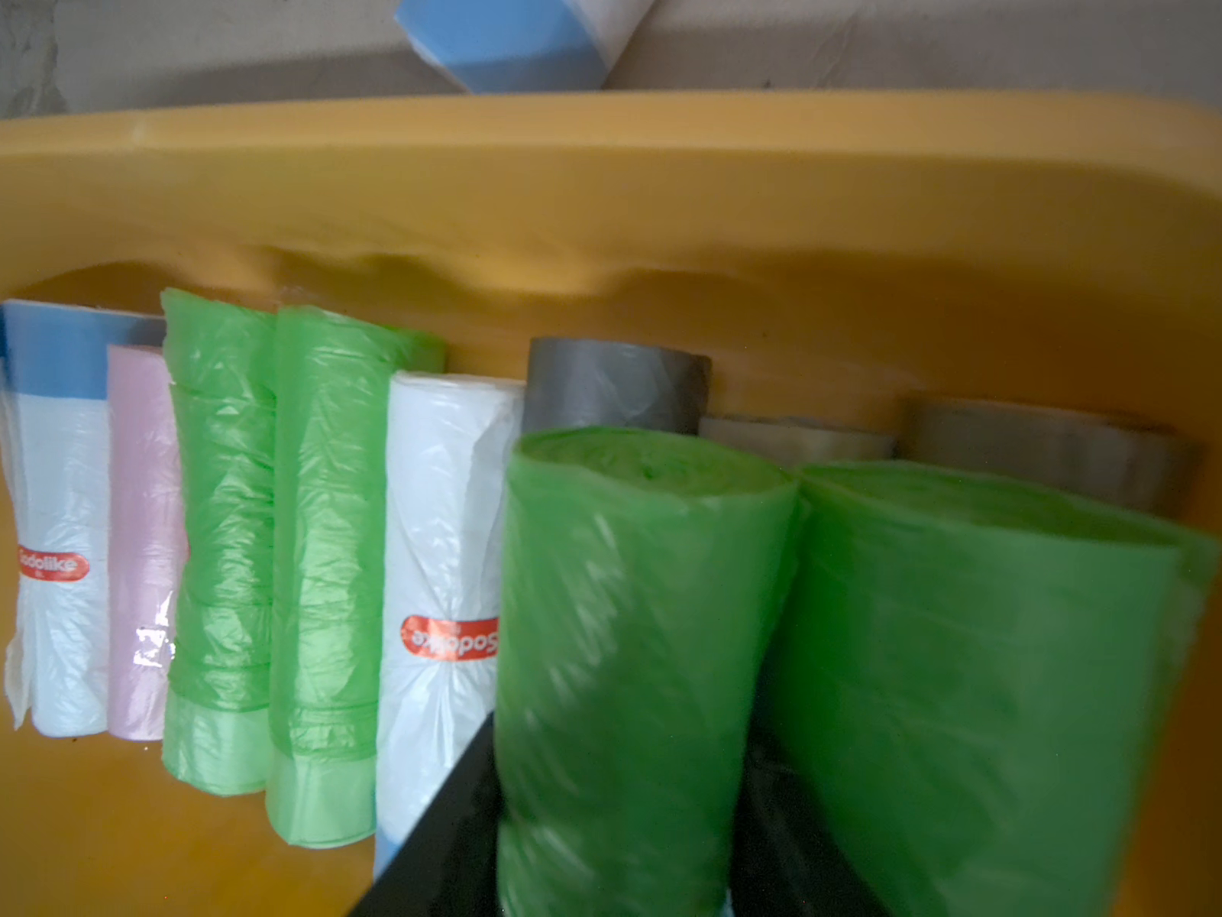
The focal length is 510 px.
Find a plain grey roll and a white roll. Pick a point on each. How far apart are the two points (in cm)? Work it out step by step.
Plain grey roll: pixel (594, 383), depth ≈ 11.3 cm
White roll: pixel (452, 415), depth ≈ 12.6 cm
Difference in the image plane ≈ 3.6 cm
Depth difference = 12.6 − 11.3 = 1.3 cm
Straight-line distance = √(difference in the image plane² + depth difference²) = √(3.6² + 1.3²) = 3.8 cm
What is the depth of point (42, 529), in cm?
17.8
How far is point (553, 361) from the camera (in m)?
0.117
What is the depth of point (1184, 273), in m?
0.073
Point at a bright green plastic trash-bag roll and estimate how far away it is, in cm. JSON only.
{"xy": [991, 622], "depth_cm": 6.1}
